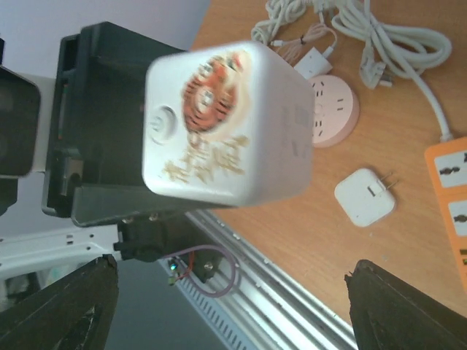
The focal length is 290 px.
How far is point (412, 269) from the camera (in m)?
0.32
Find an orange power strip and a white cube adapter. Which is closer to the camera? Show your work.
Orange power strip: pixel (446, 158), depth ≈ 29.7 cm
White cube adapter: pixel (229, 109), depth ≈ 9.7 cm
Comparison: 9.7 < 29.7
Answer: white cube adapter
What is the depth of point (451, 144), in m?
0.30
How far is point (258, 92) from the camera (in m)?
0.09
